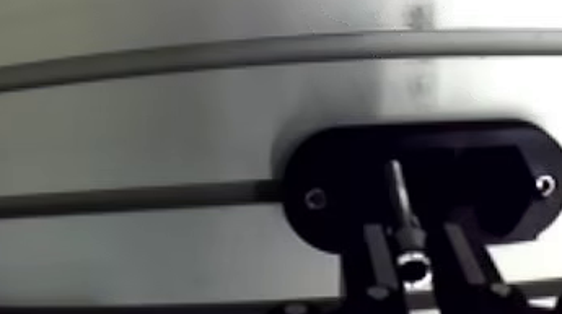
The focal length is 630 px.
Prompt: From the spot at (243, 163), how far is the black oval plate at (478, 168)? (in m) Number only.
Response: 0.081

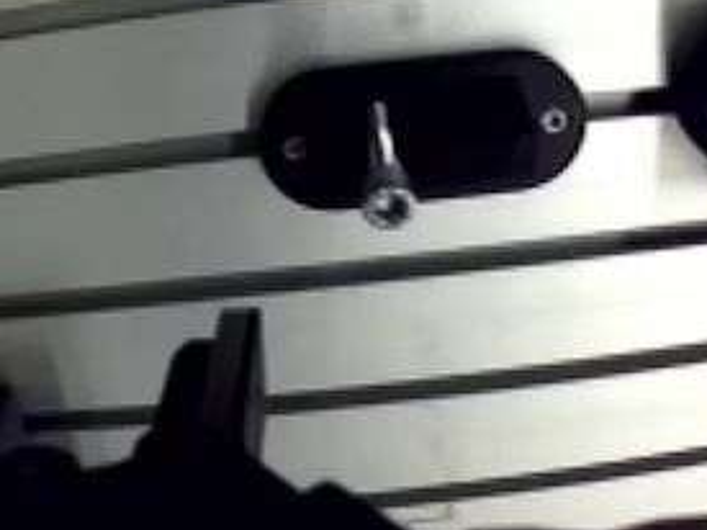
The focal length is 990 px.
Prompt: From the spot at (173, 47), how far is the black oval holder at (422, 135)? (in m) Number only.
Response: 0.083

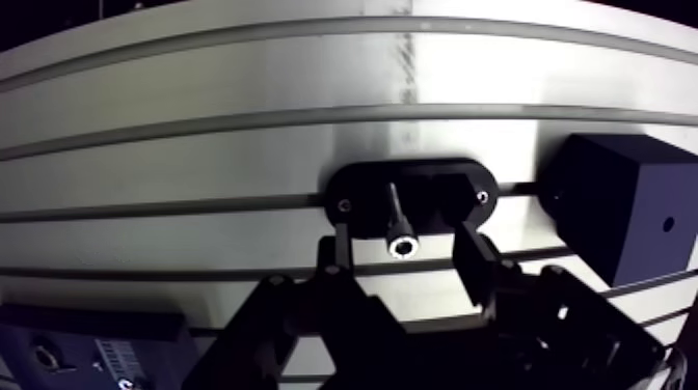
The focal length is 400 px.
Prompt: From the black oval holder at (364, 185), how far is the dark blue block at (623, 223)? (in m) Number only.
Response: 0.150

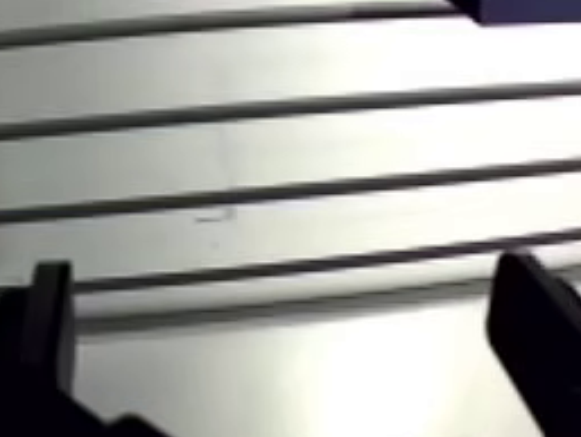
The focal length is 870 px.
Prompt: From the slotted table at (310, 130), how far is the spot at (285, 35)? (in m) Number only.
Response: 0.056

